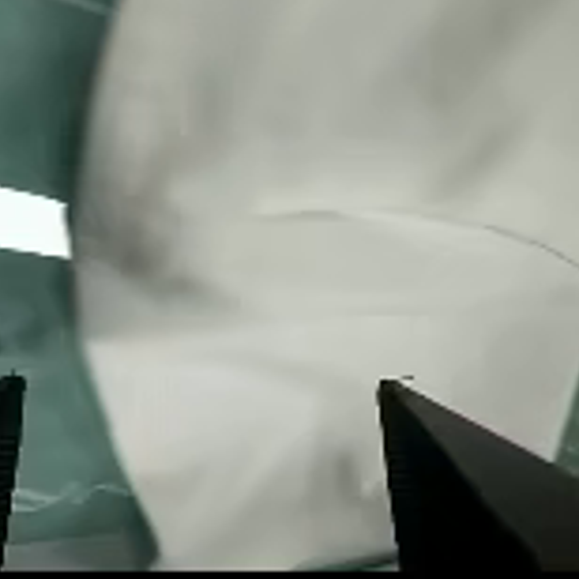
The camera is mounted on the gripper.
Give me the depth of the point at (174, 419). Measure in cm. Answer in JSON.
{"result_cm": 23.3}
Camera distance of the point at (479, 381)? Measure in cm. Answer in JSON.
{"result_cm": 32.1}
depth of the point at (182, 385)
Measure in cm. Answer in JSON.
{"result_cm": 22.4}
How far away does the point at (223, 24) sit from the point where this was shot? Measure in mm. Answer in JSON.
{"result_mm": 154}
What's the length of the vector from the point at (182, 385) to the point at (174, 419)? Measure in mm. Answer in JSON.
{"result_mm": 14}
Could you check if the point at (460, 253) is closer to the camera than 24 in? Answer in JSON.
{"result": true}
